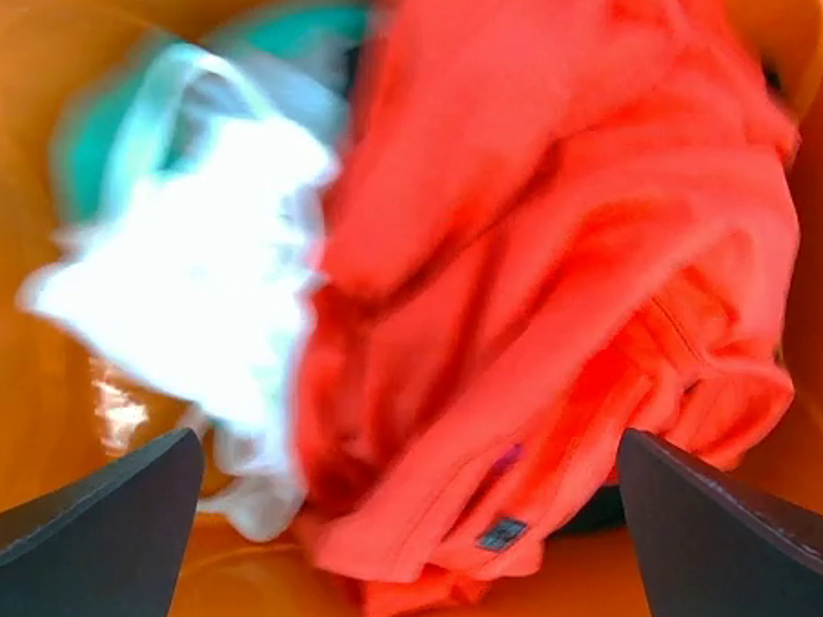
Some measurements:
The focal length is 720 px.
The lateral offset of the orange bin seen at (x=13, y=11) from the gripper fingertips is 6.1 inches to the left.
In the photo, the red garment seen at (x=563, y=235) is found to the right of the gripper.
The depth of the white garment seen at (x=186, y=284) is 10.1 inches.
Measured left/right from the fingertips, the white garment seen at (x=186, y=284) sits 3.2 inches to the left.
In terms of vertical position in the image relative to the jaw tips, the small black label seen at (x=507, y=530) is further down.
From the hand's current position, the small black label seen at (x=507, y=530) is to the right.
